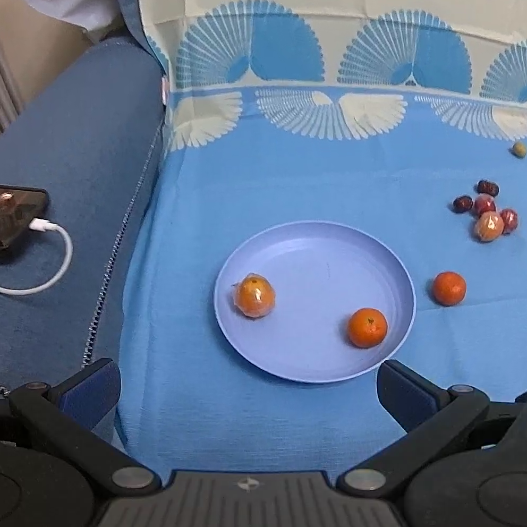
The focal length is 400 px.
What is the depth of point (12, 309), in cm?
25.8
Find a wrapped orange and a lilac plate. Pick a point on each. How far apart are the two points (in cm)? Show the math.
Wrapped orange: at (256, 296), depth ~ 37.3 cm
Lilac plate: at (316, 251), depth ~ 43.9 cm
Offset across the image ~ 8.2 cm
Depth offset = 43.9 - 37.3 = 6.6 cm
Distance = sqrt(offset across the image**2 + depth offset**2) = sqrt(8.2**2 + 6.6**2) = 10.5 cm
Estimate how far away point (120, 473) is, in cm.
6.1
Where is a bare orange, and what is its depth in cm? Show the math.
Pixel: (367, 327)
Edges: (346, 328), (388, 328)
Apparent span = 388 - 346 = 42 px
Actual span ~ 3.9 cm
Distance = focal length * actual span / apparent span = 400 * 3.9 / 42 = 37.1 cm
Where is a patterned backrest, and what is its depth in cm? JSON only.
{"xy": [369, 18], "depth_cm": 57.8}
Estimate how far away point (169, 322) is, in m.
0.396
